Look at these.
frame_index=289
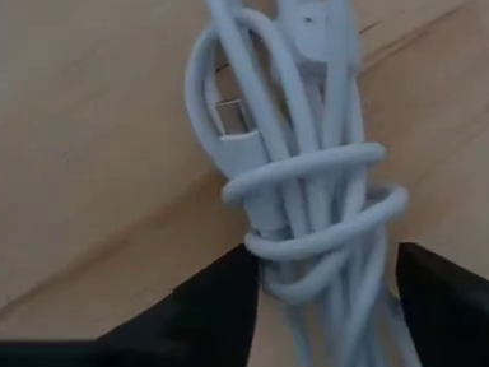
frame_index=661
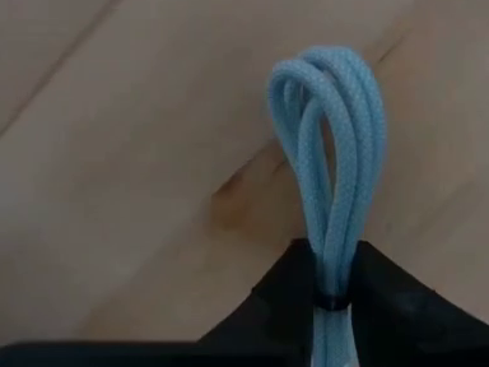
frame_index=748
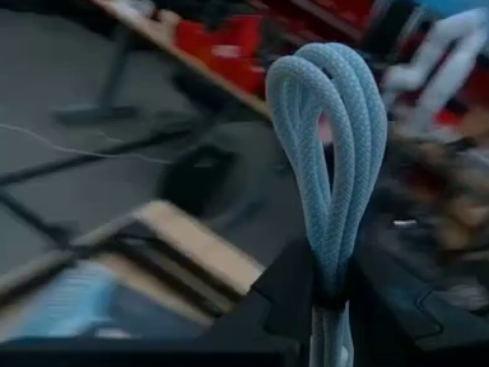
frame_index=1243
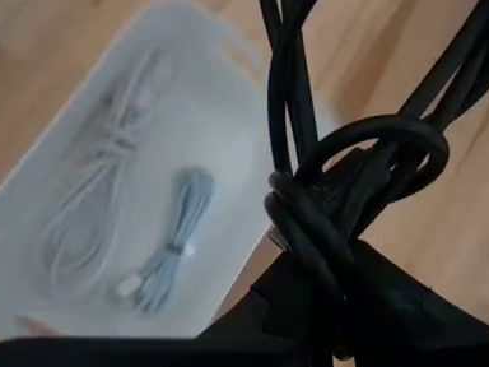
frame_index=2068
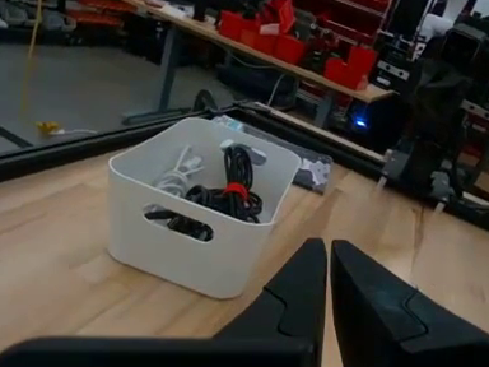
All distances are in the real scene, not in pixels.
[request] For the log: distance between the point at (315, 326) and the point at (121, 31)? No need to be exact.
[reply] 5.34 m
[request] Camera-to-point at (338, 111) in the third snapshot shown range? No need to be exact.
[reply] 0.09 m
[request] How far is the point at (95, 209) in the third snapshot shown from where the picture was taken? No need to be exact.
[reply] 2.18 m
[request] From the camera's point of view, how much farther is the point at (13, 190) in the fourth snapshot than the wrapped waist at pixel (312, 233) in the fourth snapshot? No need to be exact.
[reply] 0.19 m
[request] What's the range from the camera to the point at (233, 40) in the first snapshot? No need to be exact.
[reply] 0.10 m
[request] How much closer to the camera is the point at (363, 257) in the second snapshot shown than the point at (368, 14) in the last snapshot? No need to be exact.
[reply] 4.40 m
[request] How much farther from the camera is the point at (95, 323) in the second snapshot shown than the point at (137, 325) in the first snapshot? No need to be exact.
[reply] 0.08 m
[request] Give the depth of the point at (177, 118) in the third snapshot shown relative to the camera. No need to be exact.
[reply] 3.55 m
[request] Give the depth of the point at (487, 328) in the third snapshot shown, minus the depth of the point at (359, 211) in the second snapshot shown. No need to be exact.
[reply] -0.03 m
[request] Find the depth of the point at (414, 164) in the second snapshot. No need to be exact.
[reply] 0.12 m
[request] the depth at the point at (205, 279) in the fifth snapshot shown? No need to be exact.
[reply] 0.34 m
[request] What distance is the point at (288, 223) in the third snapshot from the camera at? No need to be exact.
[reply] 2.96 m
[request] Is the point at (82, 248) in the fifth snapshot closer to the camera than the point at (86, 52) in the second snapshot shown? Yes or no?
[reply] no
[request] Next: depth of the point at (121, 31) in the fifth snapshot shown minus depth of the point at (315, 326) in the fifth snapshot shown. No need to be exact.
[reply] 4.85 m
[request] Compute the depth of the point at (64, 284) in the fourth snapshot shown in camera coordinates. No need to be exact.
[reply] 0.29 m
